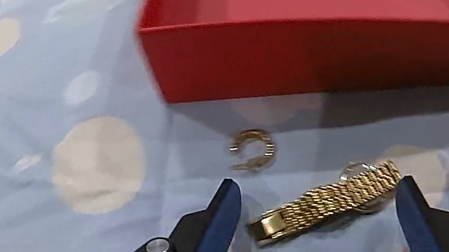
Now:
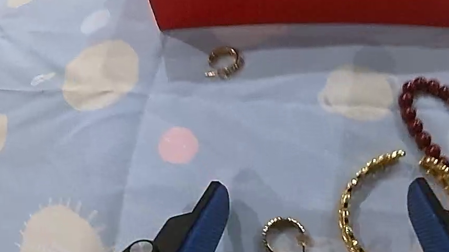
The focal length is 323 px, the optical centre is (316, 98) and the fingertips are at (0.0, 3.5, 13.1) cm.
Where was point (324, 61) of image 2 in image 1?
[367, 142]
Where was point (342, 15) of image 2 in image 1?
[382, 81]
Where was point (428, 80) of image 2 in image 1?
out of view
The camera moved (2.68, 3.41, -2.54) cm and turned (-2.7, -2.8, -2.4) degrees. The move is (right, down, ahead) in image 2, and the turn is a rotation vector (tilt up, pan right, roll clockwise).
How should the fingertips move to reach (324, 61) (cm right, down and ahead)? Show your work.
Same point in image 1: (367, 142)
Lens distortion: small
Corrected for the turn = (367, 142) rotated by (2.7, 2.8, 2.4) degrees = (381, 129)
Parallax in y = 129 - 61 = 68 px
Pixels from centre = 129 - 98 = 31 px
Depth = (focal length · move down - pixels from centre · move ahead) / parallax = (323 · 3.41 - 31 · (-2.54)) / 68 = (1101.43 - (-78.74)) / 68 = 1180.17 / 68 = 17.4 cm
Right of the camera = (x - centre x) · depth / focal length = (324 - 316) · 17.4 / 323 = 0.4 cm
Down from the camera = (y - centre y) · depth / focal length = (61 - 98) · 17.4 / 323 = -2.0 cm
Offset = (right, down, depth) - fingertips = (0.4, -2.0, 17.4) - (0.0, 3.5, 13.1) = (0.4, -5.5, 4.3) cm
If I closed now, would that point be between the fingertips? no
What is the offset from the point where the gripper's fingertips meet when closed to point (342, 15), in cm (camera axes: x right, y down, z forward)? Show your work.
Same point in image 1: (382, 81)
Lens distortion: small
Corrected for the turn = (382, 81) rotated by (2.7, 2.8, 2.4) degrees = (400, 69)
Parallax in x = 400 - 342 = 58 px
Pixels from centre = 400 - 316 = 84 px
Depth = (focal length · move right - pixels from centre · move ahead) / parallax = (323 · 2.68 - 84 · (-2.54)) / 58 = (865.64 - (-213.36)) / 58 = 1079 / 58 = 18.6 cm
Right of the camera ≈ 1.6 cm
Down from the camera ≈ -4.9 cm
Offset = (right, down, depth) - fingertips = (1.6, -4.9, 18.6) - (0.0, 3.5, 13.1) = (1.6, -8.4, 5.5) cm
If I closed now, would that point be between the fingertips? no
